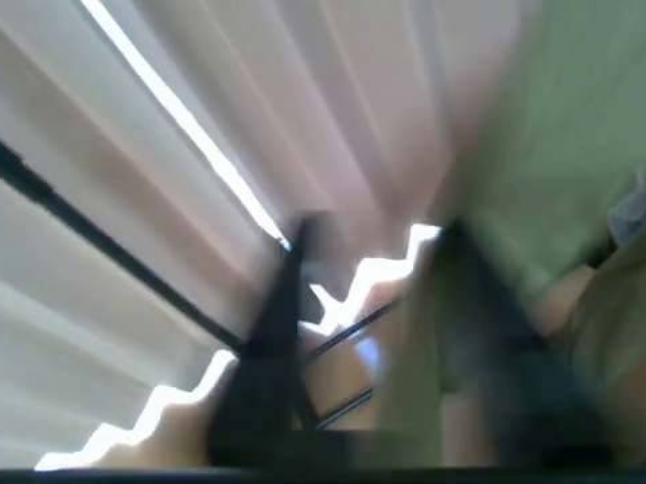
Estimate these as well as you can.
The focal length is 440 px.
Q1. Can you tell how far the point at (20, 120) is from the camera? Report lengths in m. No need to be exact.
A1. About 0.59 m.

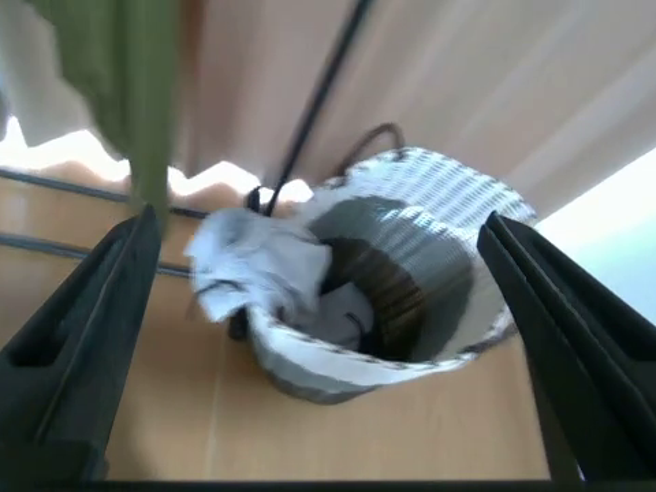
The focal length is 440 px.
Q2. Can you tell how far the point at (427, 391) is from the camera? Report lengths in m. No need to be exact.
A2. About 1.05 m.

